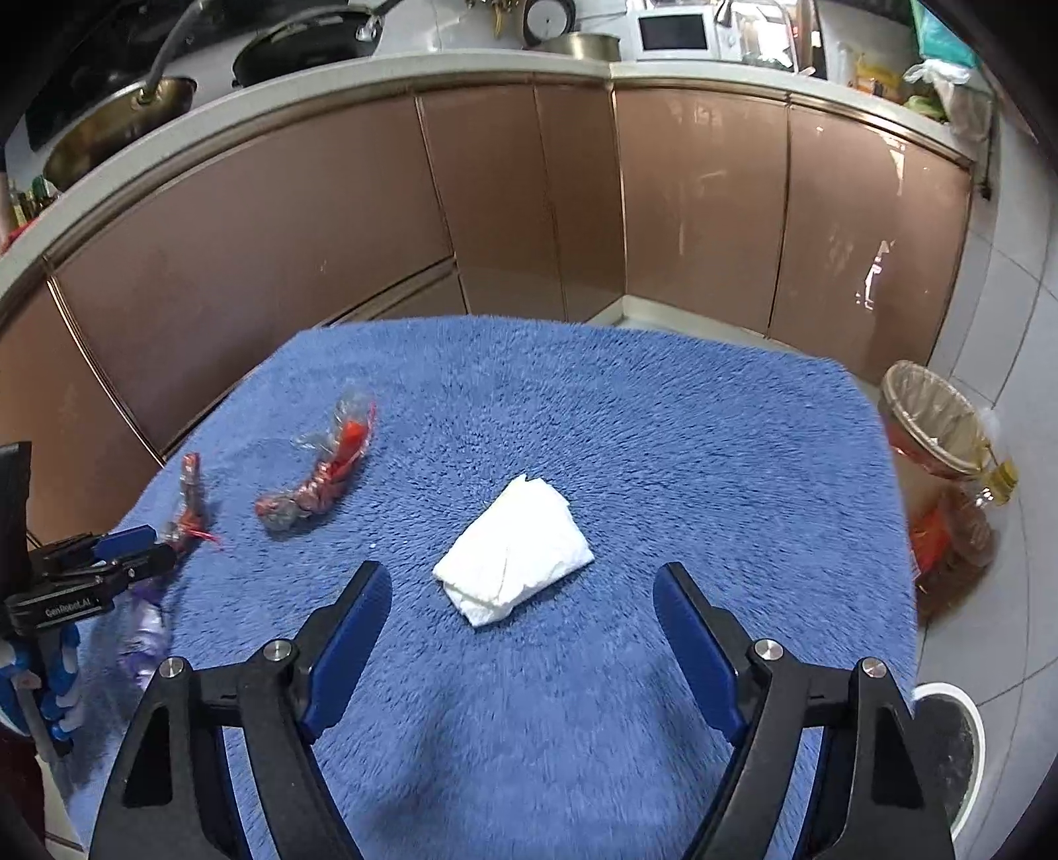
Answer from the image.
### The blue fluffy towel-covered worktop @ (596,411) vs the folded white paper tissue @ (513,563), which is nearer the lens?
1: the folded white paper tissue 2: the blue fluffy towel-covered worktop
1

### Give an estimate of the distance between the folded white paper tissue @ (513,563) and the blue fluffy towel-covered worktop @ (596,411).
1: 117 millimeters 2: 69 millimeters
1

